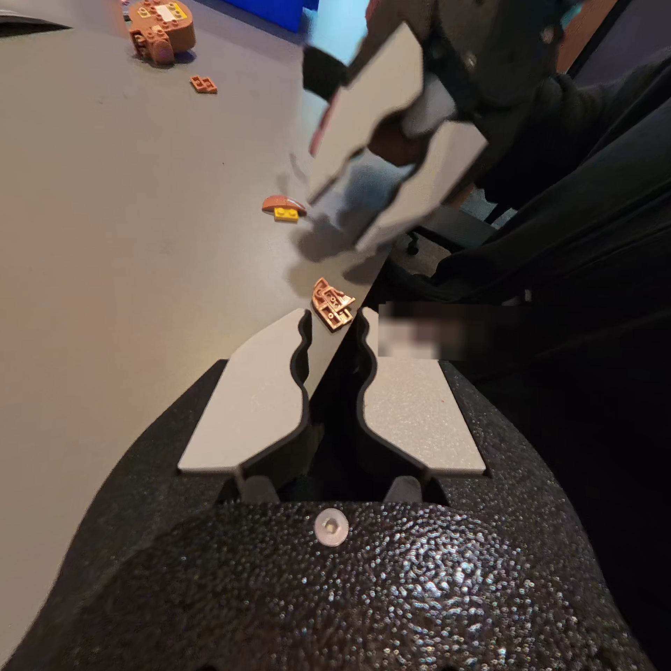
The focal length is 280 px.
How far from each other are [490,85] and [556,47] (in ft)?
0.126

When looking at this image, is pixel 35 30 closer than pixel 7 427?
No

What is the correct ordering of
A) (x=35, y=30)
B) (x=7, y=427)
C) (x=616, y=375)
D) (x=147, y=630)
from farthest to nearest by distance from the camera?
(x=35, y=30) > (x=616, y=375) > (x=7, y=427) > (x=147, y=630)

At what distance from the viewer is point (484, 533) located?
0.158 ft

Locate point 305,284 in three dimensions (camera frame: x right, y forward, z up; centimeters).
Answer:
(-1.9, 18.0, 3.3)

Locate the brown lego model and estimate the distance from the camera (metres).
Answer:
[161,30], 0.222 metres

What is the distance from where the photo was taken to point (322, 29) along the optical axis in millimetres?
378

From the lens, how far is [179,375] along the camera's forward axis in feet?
0.437

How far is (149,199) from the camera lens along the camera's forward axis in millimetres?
172

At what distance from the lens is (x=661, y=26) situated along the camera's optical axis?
1.783 ft

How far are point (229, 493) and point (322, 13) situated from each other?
0.606 m

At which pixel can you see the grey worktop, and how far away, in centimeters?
[108, 218], 15.8 centimeters

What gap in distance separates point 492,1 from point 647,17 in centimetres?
83.4

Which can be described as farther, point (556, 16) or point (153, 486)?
point (556, 16)

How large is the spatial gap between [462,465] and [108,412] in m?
0.135

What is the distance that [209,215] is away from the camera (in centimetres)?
18.1

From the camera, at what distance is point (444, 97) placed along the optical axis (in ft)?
0.536

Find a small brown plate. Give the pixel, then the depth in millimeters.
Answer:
(203, 84), 235 millimeters

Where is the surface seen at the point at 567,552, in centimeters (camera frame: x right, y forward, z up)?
(4.1, 4.9, -3.8)

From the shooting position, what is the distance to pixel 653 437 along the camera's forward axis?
0.371 feet
